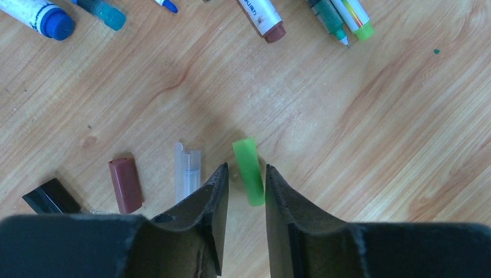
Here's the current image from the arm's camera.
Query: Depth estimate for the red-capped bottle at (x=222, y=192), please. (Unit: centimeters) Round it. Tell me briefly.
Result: I can't answer that: there isn't a red-capped bottle in the photo.
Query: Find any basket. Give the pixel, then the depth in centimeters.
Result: No basket in view, so I can't say.
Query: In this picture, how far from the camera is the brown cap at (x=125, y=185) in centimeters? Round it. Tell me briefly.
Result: Along the camera's viewing axis, the brown cap at (x=125, y=185) is 14 cm out.
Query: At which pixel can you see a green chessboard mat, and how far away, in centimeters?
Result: I don't see any green chessboard mat in this image.
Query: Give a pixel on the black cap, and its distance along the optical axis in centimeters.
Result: (x=51, y=197), 13 cm
